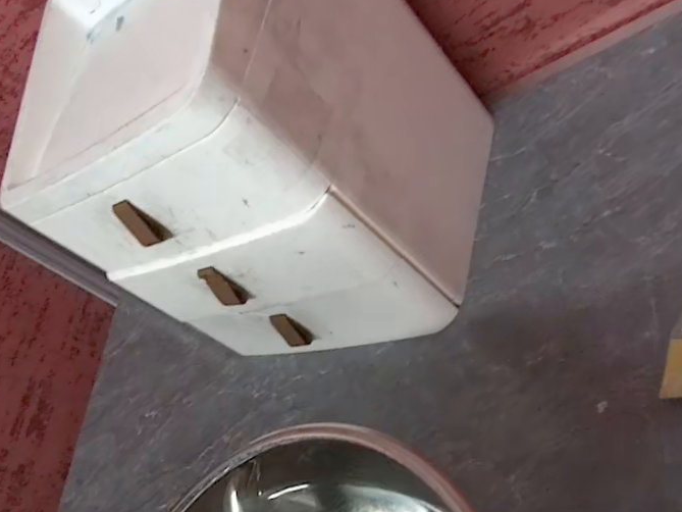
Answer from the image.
Answer this for the image: the spot at pixel 599,290 closer to the camera than the spot at pixel 66,73?
yes

Looking at this photo, is the spot at pixel 601,382 or the spot at pixel 1,110 farther from where the picture was taken?
spot at pixel 1,110

Where along the depth axis is the spot at pixel 54,139, counting from the camera? In inches, please.
22.1

Find the distance between the spot at pixel 669,478 and the camera. In inches, please.
14.2

Based on this photo, what's the distance between the spot at pixel 54,139 and the spot at pixel 325,364? In inches, please.
10.7

